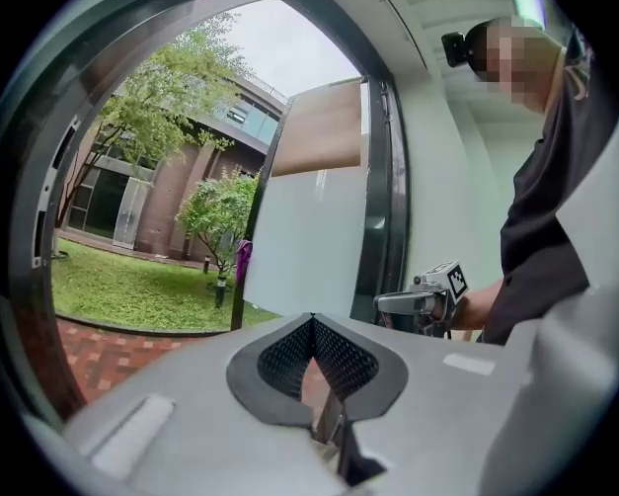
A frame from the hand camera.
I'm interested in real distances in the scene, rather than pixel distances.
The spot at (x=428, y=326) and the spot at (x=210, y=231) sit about 3409 mm from each other.
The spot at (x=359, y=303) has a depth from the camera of 537 mm.
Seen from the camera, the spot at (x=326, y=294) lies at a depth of 627 mm.
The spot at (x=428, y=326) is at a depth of 207 mm.
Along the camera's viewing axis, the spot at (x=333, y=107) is 742 mm out.
